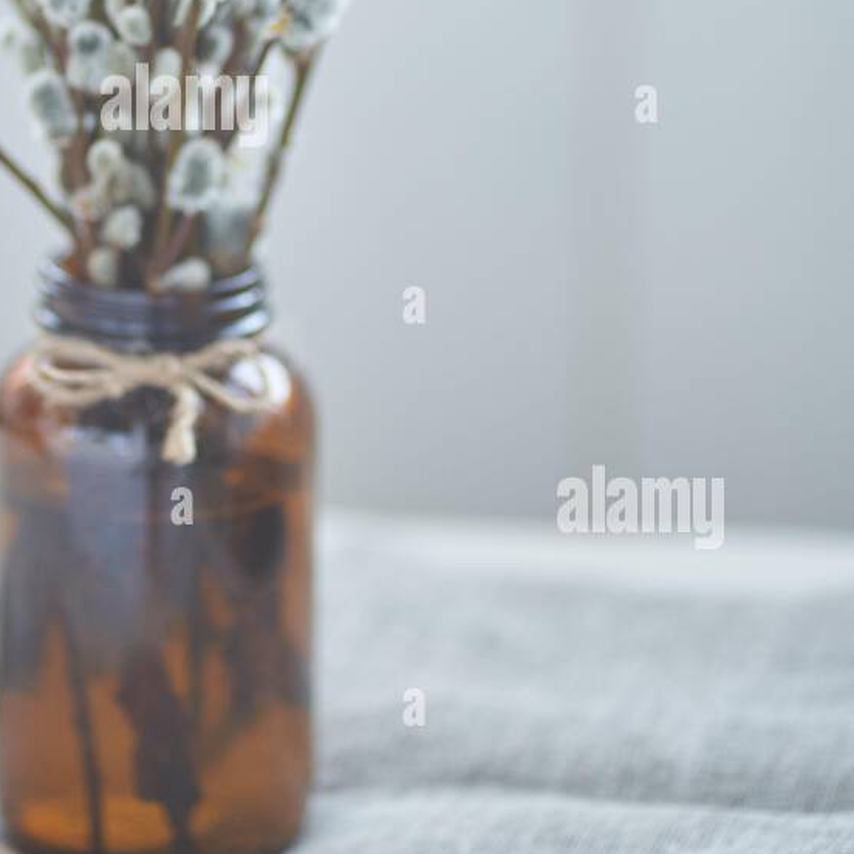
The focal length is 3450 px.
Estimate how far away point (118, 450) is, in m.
0.792
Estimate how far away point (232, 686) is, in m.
0.803
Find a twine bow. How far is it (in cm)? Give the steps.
Pixel: (149, 368)
Opposite edges: (31, 365), (271, 398)
Span in pixels = √((271 − 31)² + (398 − 365)²) = 242 px
Real span ≈ 5.6 cm
Depth = focal length × real span ÷ span in pixels = 3450 × 5.6 ÷ 242 = 79.8 cm
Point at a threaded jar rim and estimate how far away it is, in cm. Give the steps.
Pixel: (152, 310)
Opposite edges: (36, 308), (268, 311)
Span in pixels = √((268 − 36)² + (311 − 308)²) = 232 px
Real span ≈ 5.4 cm
Depth = focal length × real span ÷ span in pixels = 3450 × 5.4 ÷ 232 = 80.3 cm
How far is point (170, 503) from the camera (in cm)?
79.3
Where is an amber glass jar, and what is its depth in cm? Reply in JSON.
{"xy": [153, 601], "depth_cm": 79.5}
